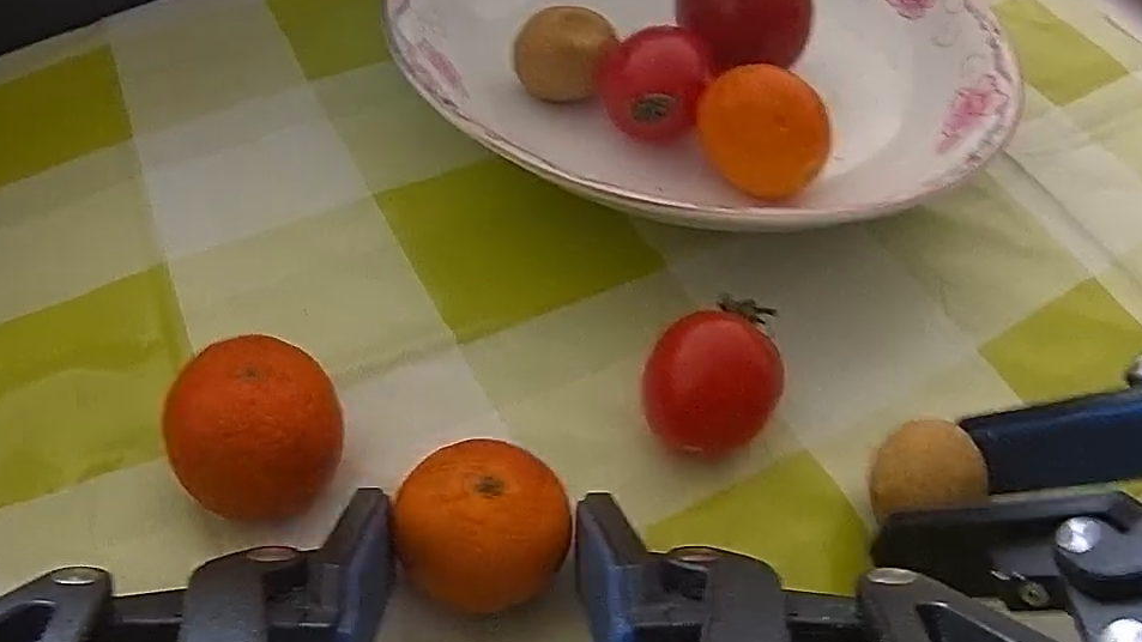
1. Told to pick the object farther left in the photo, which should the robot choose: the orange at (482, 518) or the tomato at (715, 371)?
The orange.
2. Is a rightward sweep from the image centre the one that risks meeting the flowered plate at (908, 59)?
Yes.
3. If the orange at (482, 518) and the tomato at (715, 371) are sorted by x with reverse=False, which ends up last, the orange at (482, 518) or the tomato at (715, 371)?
The tomato.
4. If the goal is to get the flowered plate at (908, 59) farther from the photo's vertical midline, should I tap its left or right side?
Left.
